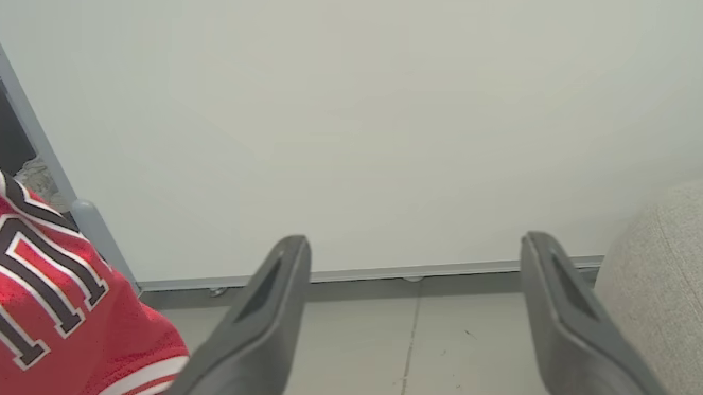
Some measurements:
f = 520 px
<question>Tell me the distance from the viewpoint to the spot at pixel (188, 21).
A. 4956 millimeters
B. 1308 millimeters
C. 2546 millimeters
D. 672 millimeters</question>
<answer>D</answer>
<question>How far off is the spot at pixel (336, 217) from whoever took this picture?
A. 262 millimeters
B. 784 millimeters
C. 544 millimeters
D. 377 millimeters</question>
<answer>B</answer>
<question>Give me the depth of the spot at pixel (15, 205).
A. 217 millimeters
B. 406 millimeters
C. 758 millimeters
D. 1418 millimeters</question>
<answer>A</answer>
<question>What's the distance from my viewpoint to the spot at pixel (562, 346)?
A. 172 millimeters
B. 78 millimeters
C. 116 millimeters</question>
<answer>B</answer>
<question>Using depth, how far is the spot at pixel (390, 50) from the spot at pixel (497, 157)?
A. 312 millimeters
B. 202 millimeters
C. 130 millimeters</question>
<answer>B</answer>
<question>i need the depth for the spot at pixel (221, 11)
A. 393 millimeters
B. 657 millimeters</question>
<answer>B</answer>
